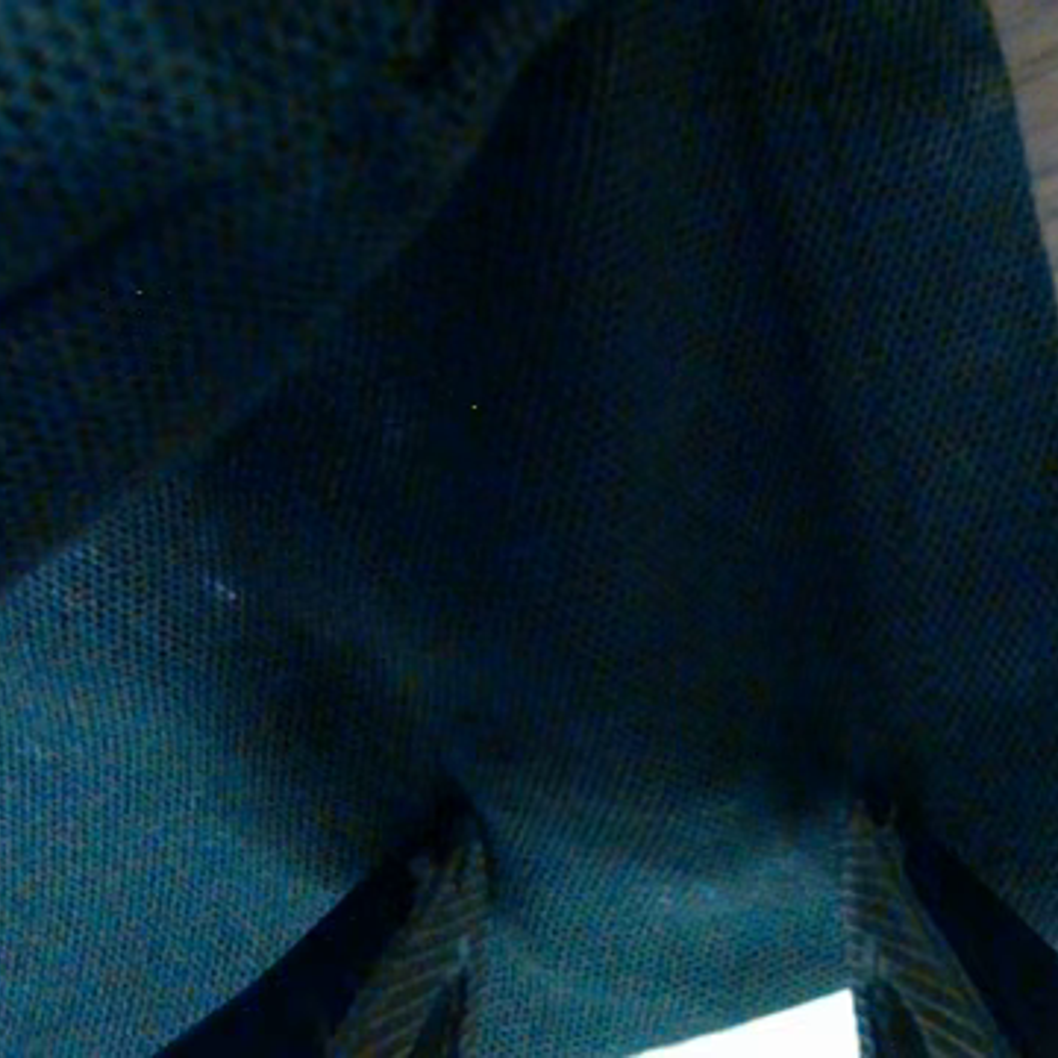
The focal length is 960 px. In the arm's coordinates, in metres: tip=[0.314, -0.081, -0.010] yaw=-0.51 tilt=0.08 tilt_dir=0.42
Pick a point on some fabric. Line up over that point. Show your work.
Fabric: at (401, 401)
Where the gripper would land: (653, 874)
Offset right in the picture ~ -0.020 m
Offset up in the picture ~ 0.048 m
Picture right, in the arm's axes = (cos(yaw), sin(yaw)) = (cos(-0.51), sin(-0.51)) = (0.873, -0.488)
Picture up, in the arm's axes = (-sin(yaw), cos(yaw)) = (0.488, 0.873)
Move = offset right * picture right + offset up * picture up = -0.020 * (0.873, -0.488) + 0.048 * (0.488, 0.873) = (0.006, 0.052) m
New position = tip + move = (0.314, -0.081) + (0.006, 0.052) = (0.320, -0.029) m
Distance to move = sqrt(0.006**2 + 0.052**2) = 0.052 m
Lined up before the move (within 0.02 m)? 0.052 >= 0.02, so no
